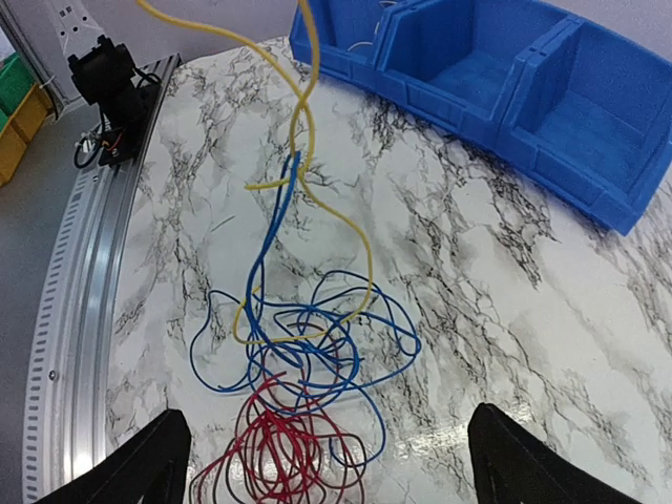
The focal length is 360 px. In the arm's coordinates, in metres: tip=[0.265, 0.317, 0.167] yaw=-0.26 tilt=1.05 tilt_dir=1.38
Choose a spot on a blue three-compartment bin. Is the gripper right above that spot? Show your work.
Blue three-compartment bin: at (521, 78)
Where the gripper would land: (358, 449)
Offset right in the image ≈ 0.167 m
Offset up in the image ≈ 0.261 m
Image right, in the arm's axes = (cos(yaw), sin(yaw)) = (cos(-0.26), sin(-0.26)) = (0.966, -0.257)
Image up, in the arm's axes = (-sin(yaw), cos(yaw)) = (0.257, 0.966)
Move = offset right * image right + offset up * image up = 0.167 * (0.966, -0.257) + 0.261 * (0.257, 0.966) = (0.228, 0.209) m
Goal = tip + move = (0.265, 0.317) + (0.228, 0.209) = (0.493, 0.526) m
Distance to move = sqrt(0.228^2 + 0.209^2) = 0.309 m
Lined up (within 0.02 m)? 0.309 >= 0.02, so no
